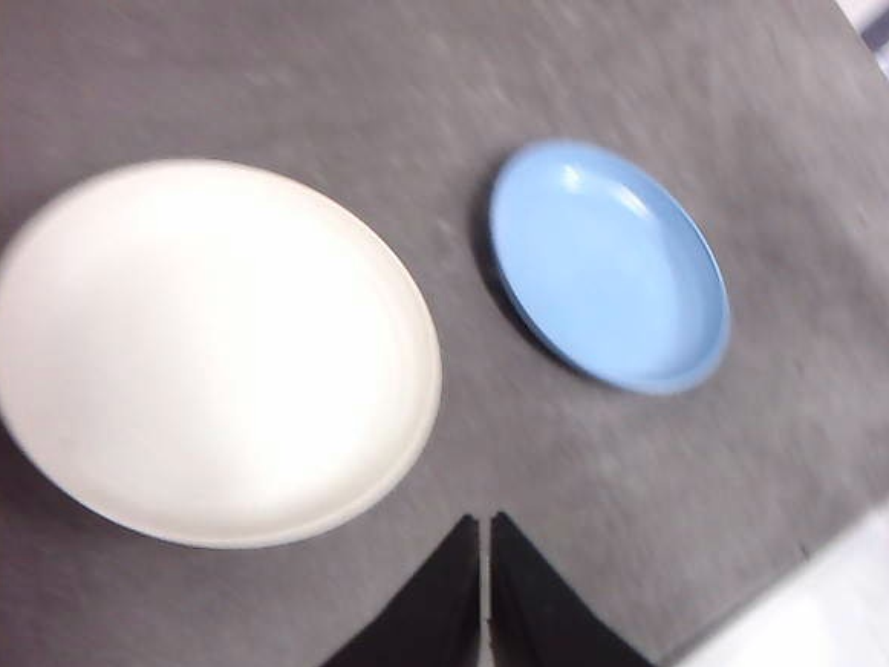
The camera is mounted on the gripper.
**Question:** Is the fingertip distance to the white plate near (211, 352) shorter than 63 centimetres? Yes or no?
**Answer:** yes

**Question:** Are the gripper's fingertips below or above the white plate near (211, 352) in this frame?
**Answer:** below

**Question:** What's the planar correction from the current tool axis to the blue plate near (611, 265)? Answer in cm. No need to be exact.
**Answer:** right: 9; down: 4

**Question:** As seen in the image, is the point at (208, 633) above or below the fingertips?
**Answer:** below

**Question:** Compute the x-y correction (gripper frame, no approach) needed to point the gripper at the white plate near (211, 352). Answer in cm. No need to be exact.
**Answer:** left: 14; down: 4

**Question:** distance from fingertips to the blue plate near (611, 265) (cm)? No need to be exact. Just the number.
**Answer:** 42

